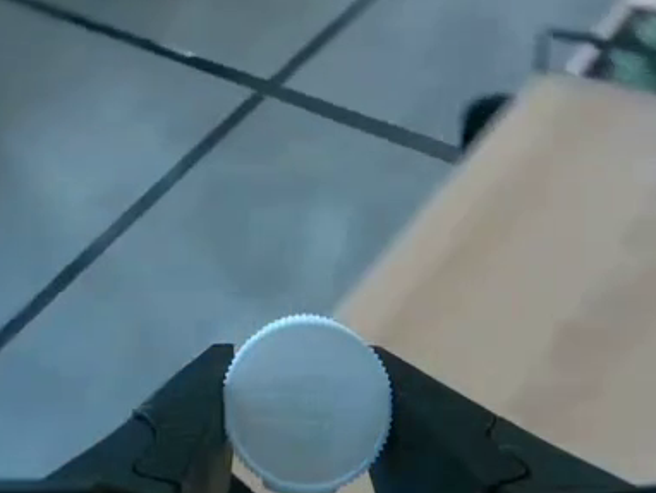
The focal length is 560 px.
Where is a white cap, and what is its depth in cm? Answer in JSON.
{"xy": [306, 382], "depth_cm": 8.6}
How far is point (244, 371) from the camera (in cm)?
8.7
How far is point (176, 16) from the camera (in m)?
2.663
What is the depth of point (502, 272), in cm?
34.8
